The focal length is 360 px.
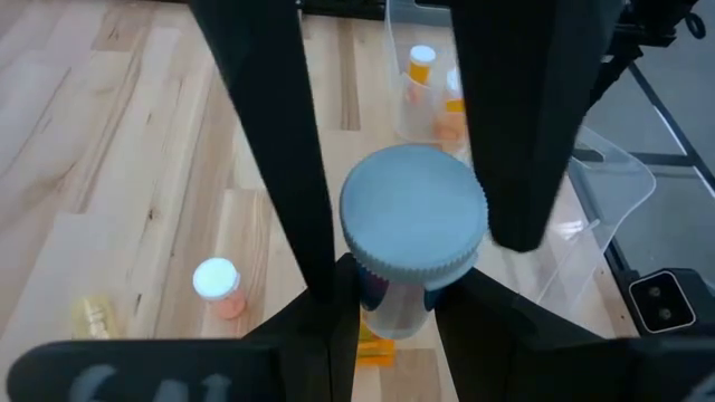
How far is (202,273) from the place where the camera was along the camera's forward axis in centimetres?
23.0

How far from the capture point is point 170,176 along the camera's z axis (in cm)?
33.6

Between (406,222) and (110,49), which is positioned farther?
(110,49)

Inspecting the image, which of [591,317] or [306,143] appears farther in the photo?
[591,317]

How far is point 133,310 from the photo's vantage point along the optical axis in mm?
270

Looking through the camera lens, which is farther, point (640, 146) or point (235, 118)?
point (640, 146)

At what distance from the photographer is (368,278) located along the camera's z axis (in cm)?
7.3

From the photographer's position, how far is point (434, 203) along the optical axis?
63mm

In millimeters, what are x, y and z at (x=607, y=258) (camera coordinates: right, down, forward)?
(240, 52, 350)

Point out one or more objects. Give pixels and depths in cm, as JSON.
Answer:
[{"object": "white-capped orange bottle", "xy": [218, 287], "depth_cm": 22.7}, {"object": "pale ribbed cap", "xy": [413, 218], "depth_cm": 6.1}]

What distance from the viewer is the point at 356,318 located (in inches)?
3.38

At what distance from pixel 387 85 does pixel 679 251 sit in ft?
5.20

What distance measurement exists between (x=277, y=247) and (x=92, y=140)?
0.705ft

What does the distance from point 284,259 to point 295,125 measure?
269 mm

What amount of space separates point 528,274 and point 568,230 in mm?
73

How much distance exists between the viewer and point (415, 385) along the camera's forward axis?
26.9 cm

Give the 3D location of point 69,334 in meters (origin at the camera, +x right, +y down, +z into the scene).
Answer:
(-0.209, 0.093, 0.256)

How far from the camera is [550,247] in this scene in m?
0.35
